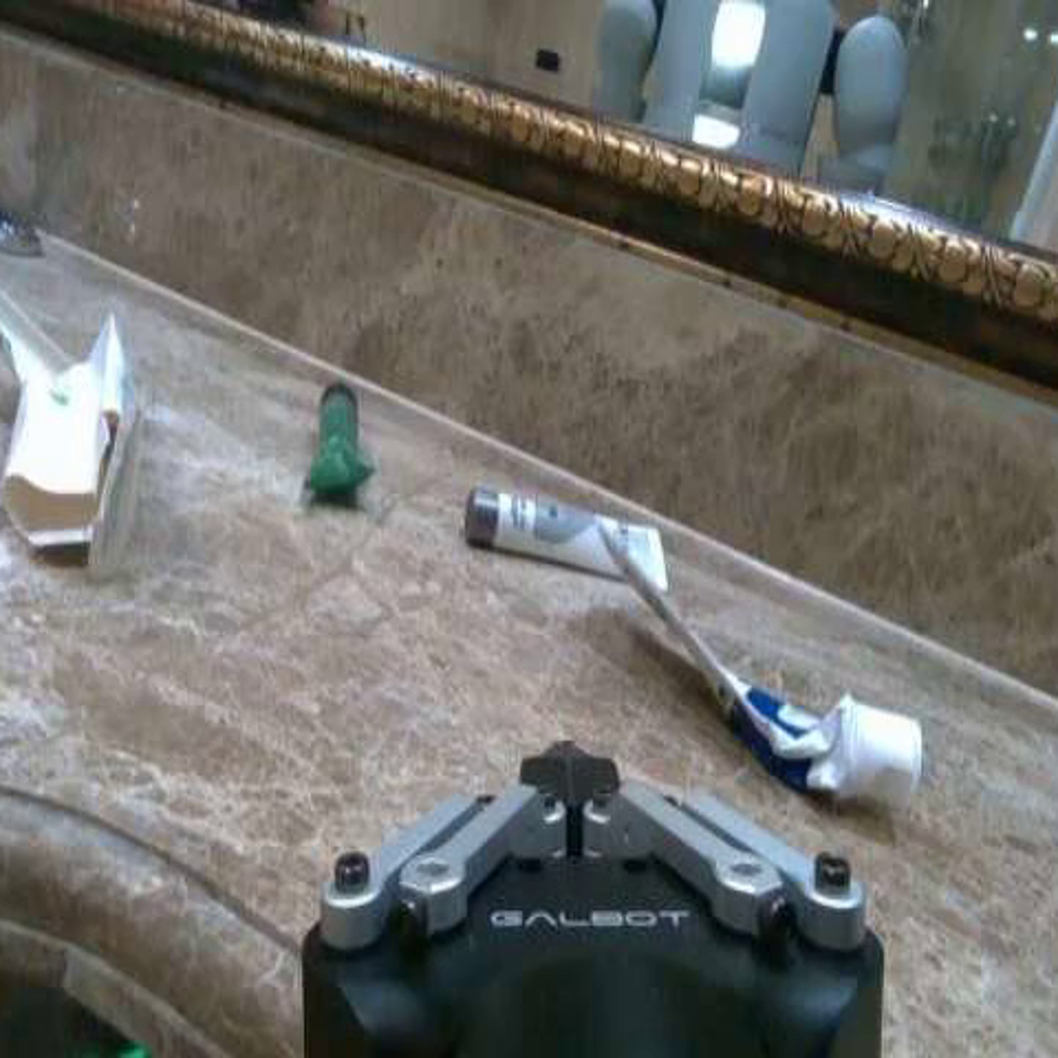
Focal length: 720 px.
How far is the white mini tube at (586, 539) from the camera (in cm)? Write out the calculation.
Real size: about 11.5 cm
Opposite edges: (467, 511), (662, 558)
Size in pixels = sqrt((662 - 467)^2 + (558 - 511)^2) = 201 px
Distance = focal length * real size / size in pixels = 720 * 11.5 / 201 = 41.2 cm
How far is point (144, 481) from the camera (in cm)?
33.5
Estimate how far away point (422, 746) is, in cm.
23.9
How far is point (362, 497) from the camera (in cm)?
39.0
